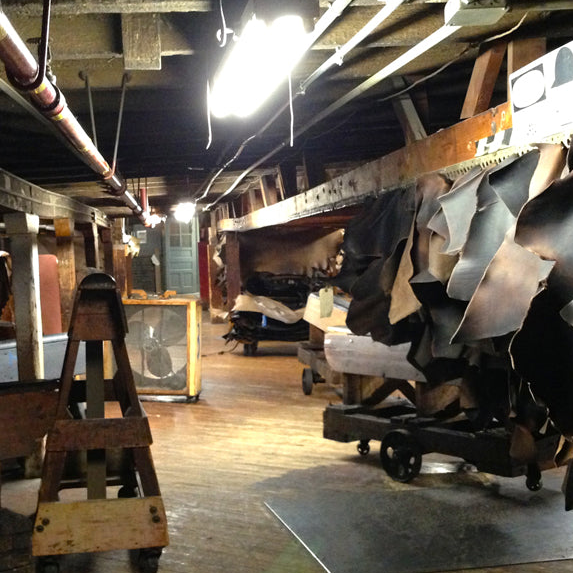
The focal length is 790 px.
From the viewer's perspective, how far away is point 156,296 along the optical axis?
996cm

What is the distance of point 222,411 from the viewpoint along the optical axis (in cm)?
840

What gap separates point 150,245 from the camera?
1162 inches

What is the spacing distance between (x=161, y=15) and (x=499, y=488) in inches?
148

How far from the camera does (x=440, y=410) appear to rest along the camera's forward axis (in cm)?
578

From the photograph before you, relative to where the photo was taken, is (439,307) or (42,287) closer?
(439,307)

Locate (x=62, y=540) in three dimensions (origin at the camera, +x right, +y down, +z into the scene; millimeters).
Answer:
(-1103, 1251, 3837)

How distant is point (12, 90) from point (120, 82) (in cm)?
71

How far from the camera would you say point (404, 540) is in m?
4.42

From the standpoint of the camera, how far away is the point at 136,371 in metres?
9.26

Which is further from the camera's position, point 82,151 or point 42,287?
point 42,287

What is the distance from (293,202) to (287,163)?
755 mm

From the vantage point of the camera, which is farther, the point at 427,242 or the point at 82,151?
the point at 82,151

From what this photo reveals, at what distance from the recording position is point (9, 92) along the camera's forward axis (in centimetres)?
436

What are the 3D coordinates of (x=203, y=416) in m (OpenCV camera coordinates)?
(-0.87, 1.36, 8.17)

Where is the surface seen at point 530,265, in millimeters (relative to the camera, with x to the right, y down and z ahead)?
(851, -73, 2742)

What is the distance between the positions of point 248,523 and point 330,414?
164 centimetres

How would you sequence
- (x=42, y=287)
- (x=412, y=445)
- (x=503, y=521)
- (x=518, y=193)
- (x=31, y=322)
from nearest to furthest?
1. (x=518, y=193)
2. (x=503, y=521)
3. (x=412, y=445)
4. (x=31, y=322)
5. (x=42, y=287)

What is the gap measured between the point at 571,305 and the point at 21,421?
110 inches

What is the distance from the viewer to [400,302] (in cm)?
404

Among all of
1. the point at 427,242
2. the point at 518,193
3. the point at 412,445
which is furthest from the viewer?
the point at 412,445

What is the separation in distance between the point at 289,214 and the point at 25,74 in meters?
6.25

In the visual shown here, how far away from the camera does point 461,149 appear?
13.9ft
